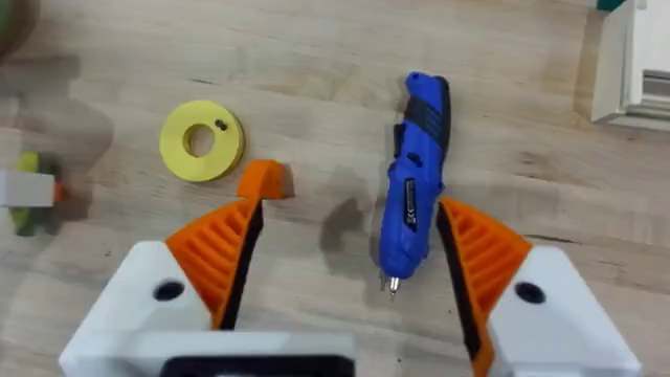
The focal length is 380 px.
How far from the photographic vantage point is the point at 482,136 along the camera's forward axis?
1.317 ft

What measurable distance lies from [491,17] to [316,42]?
0.626 ft

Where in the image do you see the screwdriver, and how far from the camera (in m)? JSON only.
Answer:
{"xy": [418, 173], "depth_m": 0.364}

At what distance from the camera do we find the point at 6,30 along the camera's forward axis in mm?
451

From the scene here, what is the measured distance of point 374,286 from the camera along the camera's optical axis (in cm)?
39.9

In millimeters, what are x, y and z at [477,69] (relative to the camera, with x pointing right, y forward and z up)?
(147, 408, 120)

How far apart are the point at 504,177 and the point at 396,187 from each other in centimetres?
12.0

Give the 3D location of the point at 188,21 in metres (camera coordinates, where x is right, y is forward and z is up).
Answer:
(-0.175, 0.442, 0.186)

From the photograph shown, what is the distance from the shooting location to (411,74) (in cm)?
38.3

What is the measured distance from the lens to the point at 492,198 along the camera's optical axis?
0.395m

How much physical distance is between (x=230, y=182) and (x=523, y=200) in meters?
0.311

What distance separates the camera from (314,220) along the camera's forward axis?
410 mm

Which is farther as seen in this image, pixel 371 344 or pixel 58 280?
pixel 58 280

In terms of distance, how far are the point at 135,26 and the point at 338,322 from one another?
40.8cm

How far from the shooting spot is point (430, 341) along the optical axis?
39.0 centimetres

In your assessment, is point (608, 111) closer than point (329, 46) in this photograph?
Yes

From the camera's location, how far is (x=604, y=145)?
0.390m
